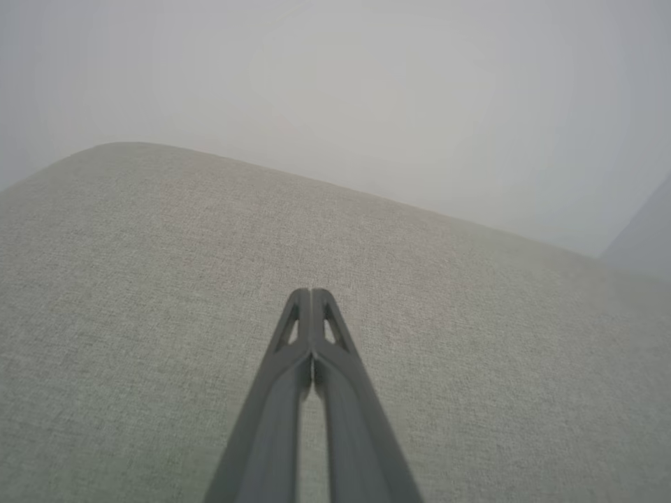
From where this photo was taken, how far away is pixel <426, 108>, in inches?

About 23.7 inches.

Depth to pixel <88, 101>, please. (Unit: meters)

About 0.583 meters.

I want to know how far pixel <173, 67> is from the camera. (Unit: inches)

About 21.9 inches.

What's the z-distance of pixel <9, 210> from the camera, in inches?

About 10.7 inches.

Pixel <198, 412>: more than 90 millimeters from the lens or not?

Yes.

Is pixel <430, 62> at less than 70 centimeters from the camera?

Yes.

